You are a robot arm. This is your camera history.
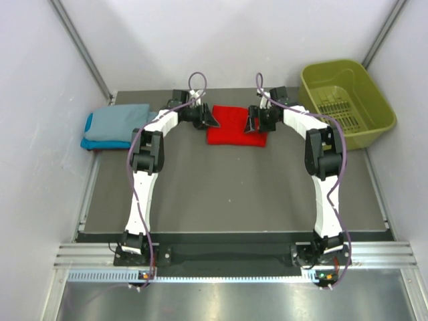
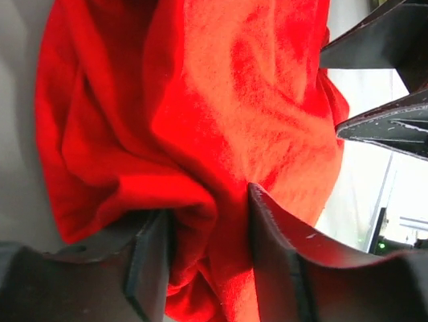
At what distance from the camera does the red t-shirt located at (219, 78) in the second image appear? Roughly 12.3 cm
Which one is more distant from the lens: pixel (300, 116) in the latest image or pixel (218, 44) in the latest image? Pixel (300, 116) in the latest image
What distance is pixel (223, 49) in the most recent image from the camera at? Roughly 12.2 cm
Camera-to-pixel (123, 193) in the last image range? Roughly 9.2 cm
